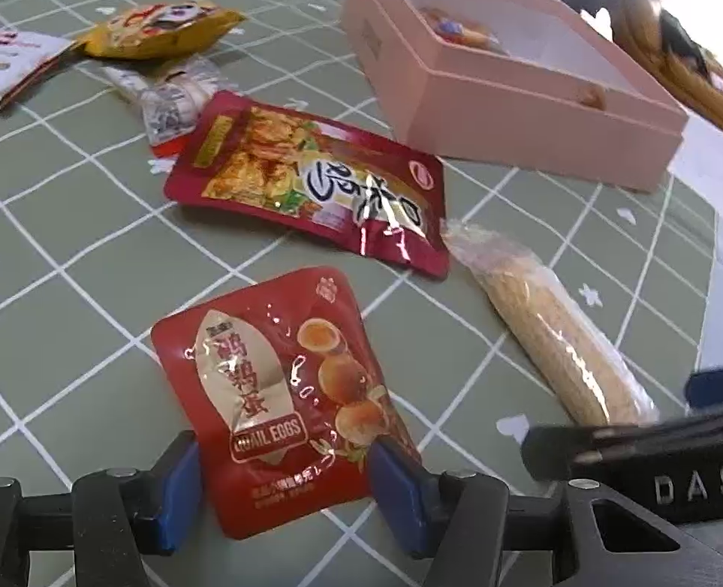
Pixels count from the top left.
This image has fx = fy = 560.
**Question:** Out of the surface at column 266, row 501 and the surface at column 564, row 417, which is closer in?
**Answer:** the surface at column 266, row 501

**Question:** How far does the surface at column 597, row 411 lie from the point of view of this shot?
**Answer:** 0.194m

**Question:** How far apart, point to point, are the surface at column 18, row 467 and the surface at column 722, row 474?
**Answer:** 0.191m

